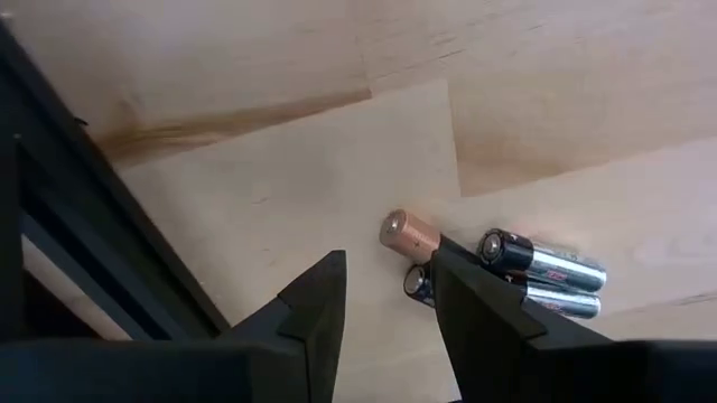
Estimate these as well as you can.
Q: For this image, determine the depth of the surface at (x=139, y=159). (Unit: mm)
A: 113 mm.
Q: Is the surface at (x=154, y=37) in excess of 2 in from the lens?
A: Yes.
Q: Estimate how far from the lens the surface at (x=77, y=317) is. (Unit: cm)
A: 13.3 cm.
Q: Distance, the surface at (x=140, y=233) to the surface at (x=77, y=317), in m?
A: 0.046 m.
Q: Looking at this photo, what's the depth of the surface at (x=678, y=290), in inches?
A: 6.9 in.
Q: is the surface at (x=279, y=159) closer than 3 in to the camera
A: No.
